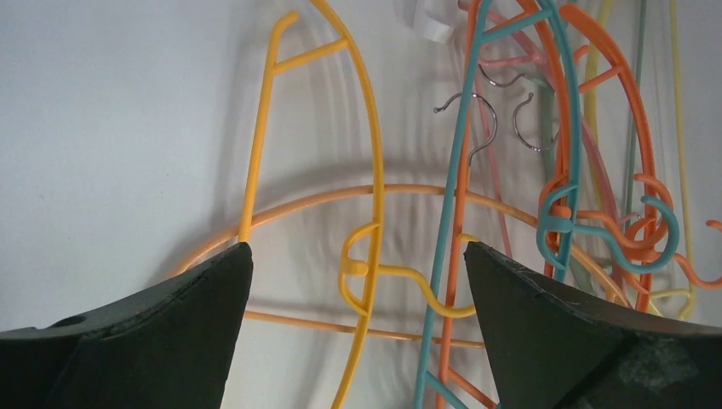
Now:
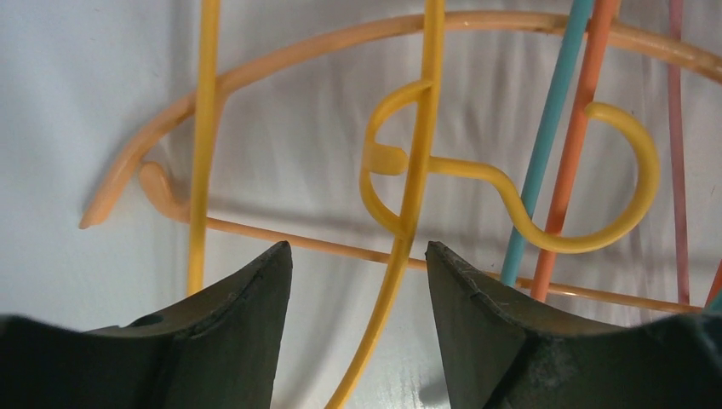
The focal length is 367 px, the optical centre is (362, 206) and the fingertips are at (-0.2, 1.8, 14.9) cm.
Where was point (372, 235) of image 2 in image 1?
[341, 316]
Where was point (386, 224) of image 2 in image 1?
[354, 306]
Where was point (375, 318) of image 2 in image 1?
[348, 370]
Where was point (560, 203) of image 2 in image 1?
[451, 288]
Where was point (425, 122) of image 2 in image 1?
[375, 245]
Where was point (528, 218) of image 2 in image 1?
[435, 298]
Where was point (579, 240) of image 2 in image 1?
[463, 309]
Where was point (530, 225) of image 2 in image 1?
[436, 302]
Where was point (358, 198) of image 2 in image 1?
[335, 291]
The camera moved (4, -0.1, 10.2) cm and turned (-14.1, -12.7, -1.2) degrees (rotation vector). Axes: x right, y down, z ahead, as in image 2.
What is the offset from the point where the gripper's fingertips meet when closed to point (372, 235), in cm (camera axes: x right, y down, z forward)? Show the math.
Match in image 1: (341, 316)
Lens distortion: small
With the camera's turn undone = (341, 316) rotated by (14.1, 12.7, 1.2) degrees = (421, 223)
Parallax in x = 421 - 372 = 49 px
Pixels from centre = 421 - 362 = 59 px
Depth = (focal length * move right - pixels from centre * move ahead) / parallax = (367 * 4 - 59 * 10.2) / 49 = (1468 - 601.8) / 49 = 866.2 / 49 = 17.7 cm
Right of the camera = (x - centre x) * depth / focal length = (372 - 362) * 17.7 / 367 = 0.5 cm
Down from the camera = (y - centre y) * depth / focal length = (235 - 206) * 17.7 / 367 = 1.4 cm
From the fingertips = (right, down, depth) - fingertips = (0.5, 1.4, 17.7) - (-0.2, 1.8, 14.9) = (0.7, -0.4, 2.8) cm
Between the fingers? no
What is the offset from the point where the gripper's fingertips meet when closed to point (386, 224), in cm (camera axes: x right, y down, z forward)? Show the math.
Match in image 1: (354, 306)
Lens distortion: small
With the camera's turn undone = (354, 306) rotated by (14.1, 12.7, 1.2) degrees = (434, 215)
Parallax in x = 434 - 386 = 48 px
Pixels from centre = 434 - 362 = 72 px
Depth = (focal length * move right - pixels from centre * move ahead) / parallax = (367 * 4 - 72 * 10.2) / 48 = (1468 - 734.4) / 48 = 733.6 / 48 = 15.3 cm
Right of the camera = (x - centre x) * depth / focal length = (386 - 362) * 15.3 / 367 = 1.0 cm
Down from the camera = (y - centre y) * depth / focal length = (224 - 206) * 15.3 / 367 = 0.8 cm
From the fingertips = (right, down, depth) - fingertips = (1.0, 0.8, 15.3) - (-0.2, 1.8, 14.9) = (1.2, -1.0, 0.4) cm
Between the fingers? maybe
